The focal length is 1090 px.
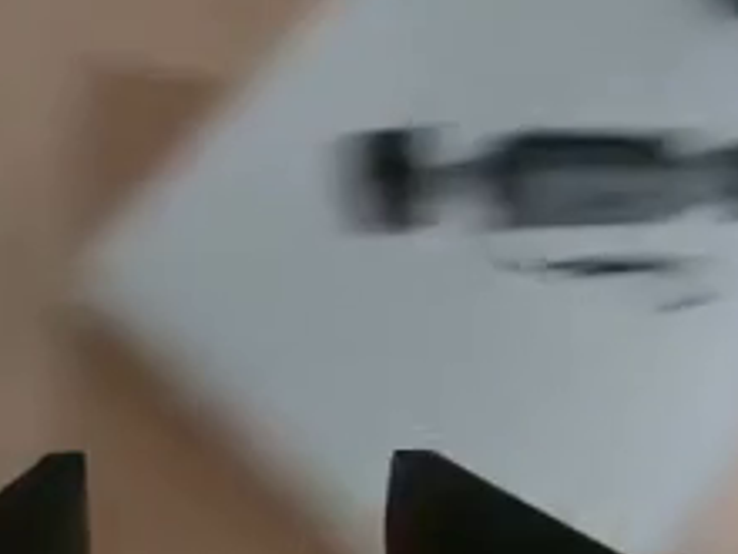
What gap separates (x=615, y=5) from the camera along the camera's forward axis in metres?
0.181

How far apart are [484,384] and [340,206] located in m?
0.034

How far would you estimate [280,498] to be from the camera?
0.143 m

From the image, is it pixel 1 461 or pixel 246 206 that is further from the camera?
pixel 246 206

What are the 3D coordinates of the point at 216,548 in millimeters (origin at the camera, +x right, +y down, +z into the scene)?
(-20, 35, 138)

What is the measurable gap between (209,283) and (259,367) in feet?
0.043

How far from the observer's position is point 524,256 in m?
0.168

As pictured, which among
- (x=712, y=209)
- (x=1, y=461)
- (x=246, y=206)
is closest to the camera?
(x=1, y=461)

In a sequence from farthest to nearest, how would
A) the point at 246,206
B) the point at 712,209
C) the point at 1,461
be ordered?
1. the point at 712,209
2. the point at 246,206
3. the point at 1,461

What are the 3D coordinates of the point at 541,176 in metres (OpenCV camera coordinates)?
(0.025, -0.015, 0.171)

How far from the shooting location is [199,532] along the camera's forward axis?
0.449 feet

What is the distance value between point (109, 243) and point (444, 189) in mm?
52

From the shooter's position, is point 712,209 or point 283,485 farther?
point 712,209

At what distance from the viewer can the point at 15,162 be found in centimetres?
12.9

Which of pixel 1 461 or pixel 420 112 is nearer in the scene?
pixel 1 461

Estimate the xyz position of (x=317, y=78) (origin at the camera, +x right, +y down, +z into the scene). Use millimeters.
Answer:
(-8, -27, 153)

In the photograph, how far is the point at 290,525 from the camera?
144 millimetres

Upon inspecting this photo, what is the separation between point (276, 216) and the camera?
14.7 centimetres

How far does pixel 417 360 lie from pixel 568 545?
0.071 meters

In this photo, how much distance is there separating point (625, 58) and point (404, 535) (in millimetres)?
105

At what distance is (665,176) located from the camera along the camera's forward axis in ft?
0.603

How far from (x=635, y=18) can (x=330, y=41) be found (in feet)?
0.179

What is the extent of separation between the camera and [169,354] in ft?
0.451
